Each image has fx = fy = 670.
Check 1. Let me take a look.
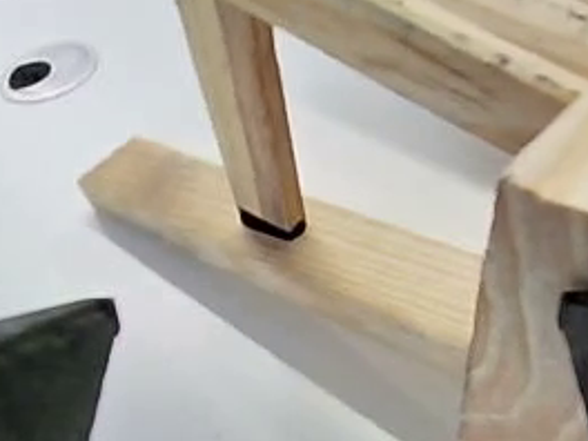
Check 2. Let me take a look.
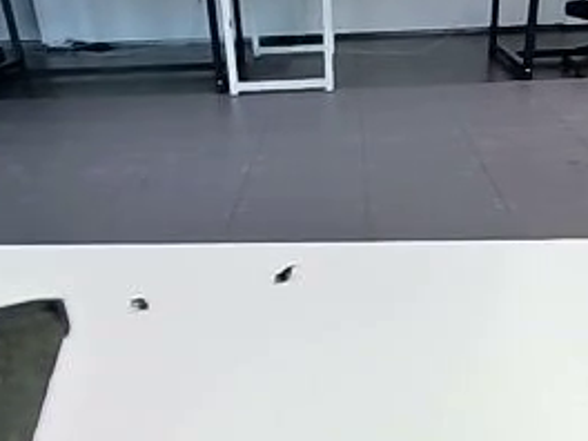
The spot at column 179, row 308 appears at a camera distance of 428 mm.
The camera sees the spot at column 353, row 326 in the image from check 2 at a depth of 401 mm.
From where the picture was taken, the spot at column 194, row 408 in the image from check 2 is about 337 mm away.
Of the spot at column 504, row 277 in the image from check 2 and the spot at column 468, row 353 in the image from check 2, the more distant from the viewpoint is the spot at column 504, row 277 in the image from check 2.
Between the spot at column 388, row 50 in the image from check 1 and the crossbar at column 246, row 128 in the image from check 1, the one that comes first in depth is the spot at column 388, row 50 in the image from check 1.
